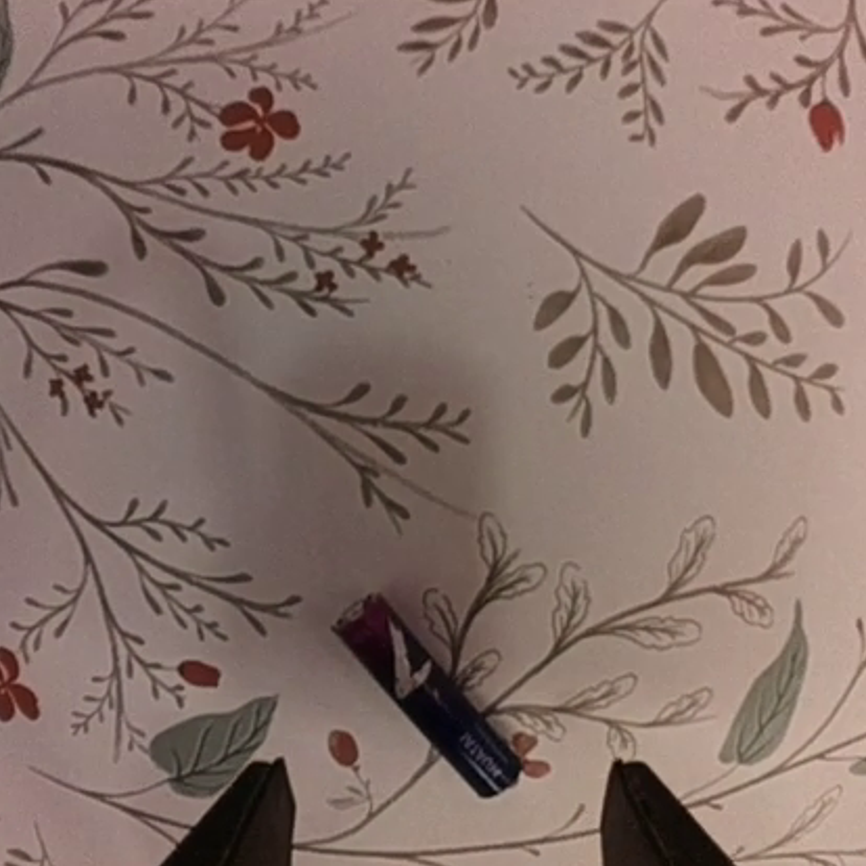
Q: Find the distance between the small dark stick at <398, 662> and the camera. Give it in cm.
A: 11
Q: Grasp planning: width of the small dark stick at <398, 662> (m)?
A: 0.01
